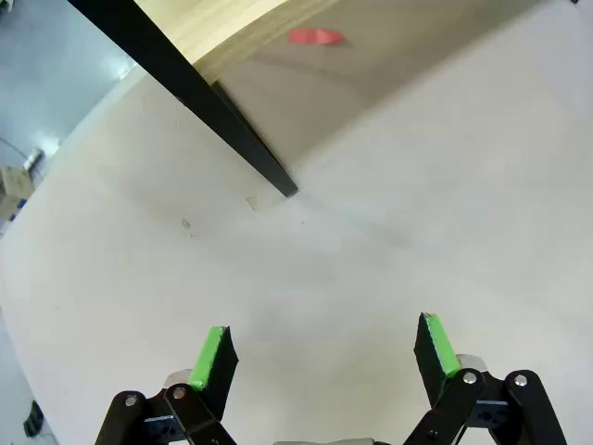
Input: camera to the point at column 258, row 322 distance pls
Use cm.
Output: Around 24.7 centimeters.
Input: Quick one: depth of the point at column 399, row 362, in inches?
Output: Around 8.8 inches.
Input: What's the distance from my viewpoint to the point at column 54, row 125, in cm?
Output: Around 148.1 centimeters.
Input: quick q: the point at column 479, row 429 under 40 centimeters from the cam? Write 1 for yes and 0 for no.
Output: 1
